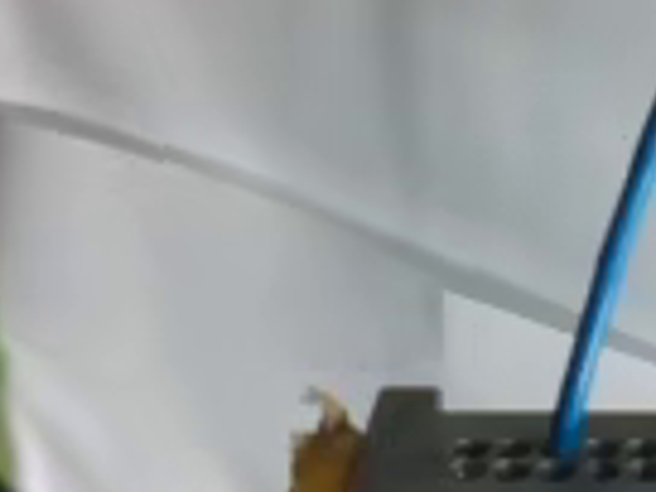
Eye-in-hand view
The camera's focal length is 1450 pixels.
what is distance of the point at (610, 176) to the camera
Tell me briefly. 390 mm.
From the camera, how far is the point at (388, 209)? Tell me briefly. That's 444 mm.
Estimate depth: the point at (315, 253). Tell me briefly. 469 mm, roughly.
distance camera the point at (489, 65)
Tell me briefly. Somewhere near 401 mm.
